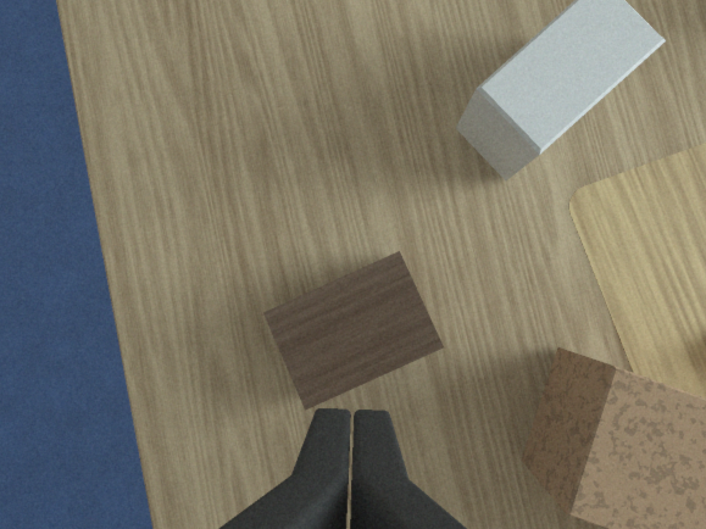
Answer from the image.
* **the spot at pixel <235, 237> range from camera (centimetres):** 22.1
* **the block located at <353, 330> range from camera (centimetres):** 19.0
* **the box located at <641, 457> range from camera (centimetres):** 15.7
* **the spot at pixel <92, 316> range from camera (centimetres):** 86.7
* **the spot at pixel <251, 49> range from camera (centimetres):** 22.5
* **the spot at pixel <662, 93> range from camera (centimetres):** 21.4
